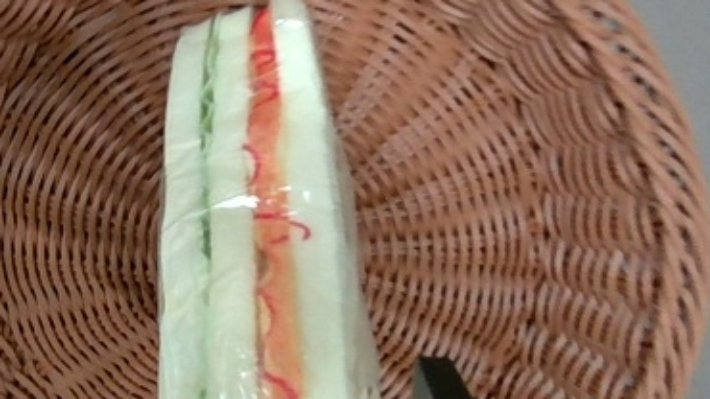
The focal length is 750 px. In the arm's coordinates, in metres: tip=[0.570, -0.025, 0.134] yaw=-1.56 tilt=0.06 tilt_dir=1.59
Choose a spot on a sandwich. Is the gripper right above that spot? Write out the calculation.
Sandwich: at (260, 273)
Going straight down, the gripper lands at: (213, 316)
Gap right in the image ≈ 0.012 m
Gap up in the image ≈ 0.009 m
Image right, in the arm's axes = (cos(yaw), sin(yaw)) = (cos(-1.56), sin(-1.56)) = (0.011, -1.000)
Image up, in the arm's axes = (-sin(yaw), cos(yaw)) = (1.000, 0.011)
Move = gap right × image right + gap up × image up = 0.012 × (0.011, -1.000) + 0.009 × (1.000, 0.011) = (0.009, -0.012) m
Target = tip + move = (0.570, -0.025) + (0.009, -0.012) = (0.579, -0.037) m
Distance to move = √(0.009² + (-0.012)²) = 0.015 m
Lined up (within 0.02 m)? 0.015 < 0.02, so yes
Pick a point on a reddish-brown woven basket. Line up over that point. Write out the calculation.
Reddish-brown woven basket: at (20, 4)
Going straight down, the gripper lands at: (213, 316)
Gap right in the image ≈ -0.073 m
Gap up in the image ≈ 0.079 m
Image right, in the arm's axes = (cos(yaw), sin(yaw)) = (cos(-1.56), sin(-1.56)) = (0.011, -1.000)
Image up, in the arm's axes = (-sin(yaw), cos(yaw)) = (1.000, 0.011)
Move = gap right × image right + gap up × image up = -0.073 × (0.011, -1.000) + 0.079 × (1.000, 0.011) = (0.078, 0.074) m
Target = tip + move = (0.570, -0.025) + (0.078, 0.074) = (0.648, 0.049) m
Distance to move = √(0.078² + 0.074²) = 0.108 m
Lined up already (within 0.02 m)? 0.108 ≥ 0.02, so no
